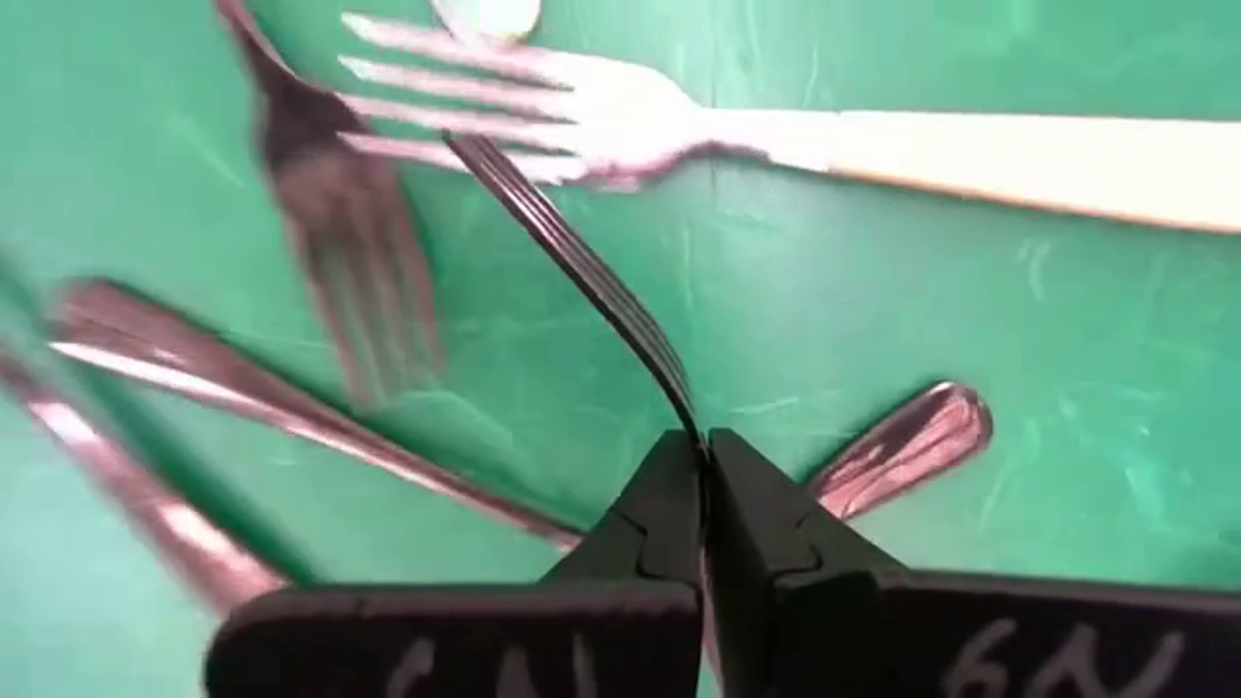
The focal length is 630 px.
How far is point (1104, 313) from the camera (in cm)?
13.7
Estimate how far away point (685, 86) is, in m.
0.132
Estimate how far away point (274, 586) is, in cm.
14.9
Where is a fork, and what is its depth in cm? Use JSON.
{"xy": [334, 183], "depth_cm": 13.6}
